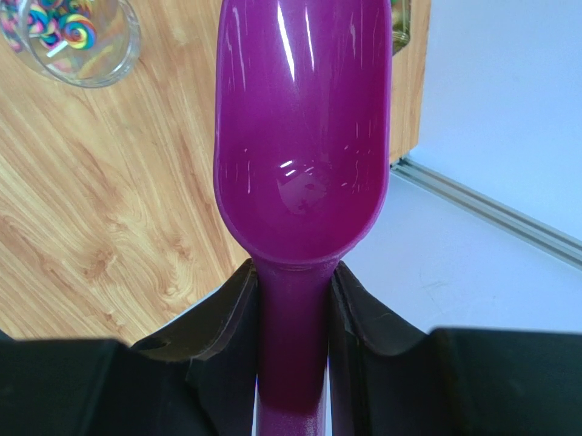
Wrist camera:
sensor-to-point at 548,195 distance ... 24.4 in
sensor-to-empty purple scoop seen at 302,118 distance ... 4.5 in
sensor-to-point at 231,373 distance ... 2.9 in
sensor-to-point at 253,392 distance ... 4.2 in
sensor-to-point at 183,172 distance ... 18.0 in
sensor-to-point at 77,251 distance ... 16.6 in
